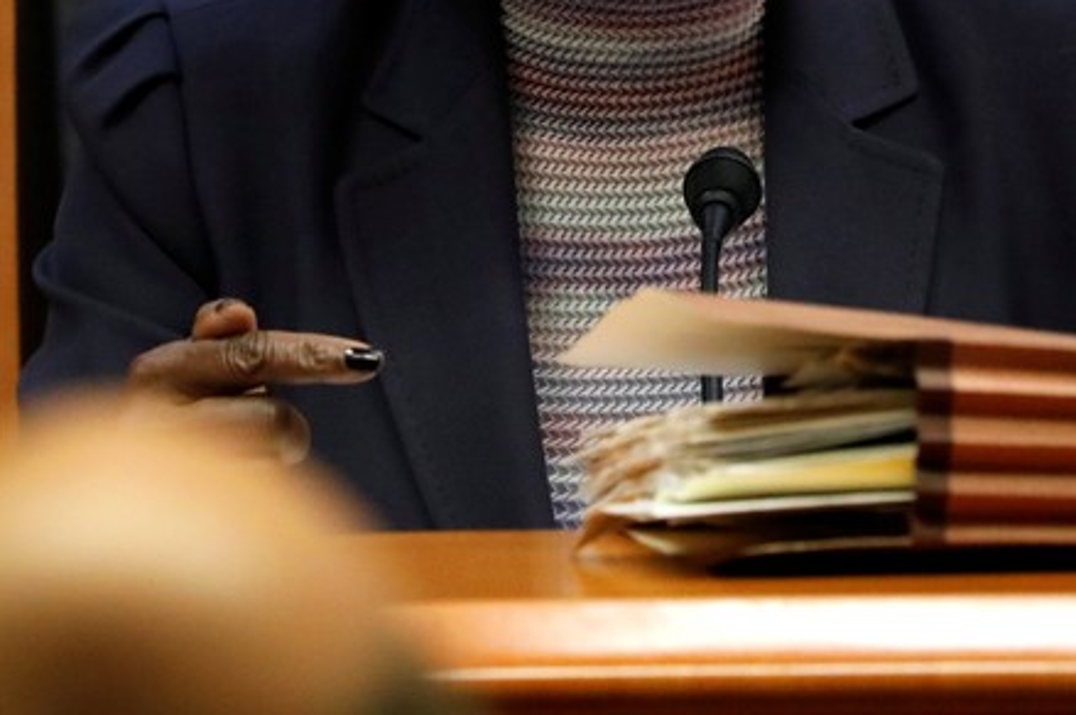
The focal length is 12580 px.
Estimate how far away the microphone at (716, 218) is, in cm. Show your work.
Edges: (721, 146), (721, 399)
Real size across the line of sight: about 8.8 cm
Size in pixels = 399 - 146 = 253 px
Distance from the camera = focal length * real size / size in pixels = 12580 * 8.8 / 253 = 437.6 cm
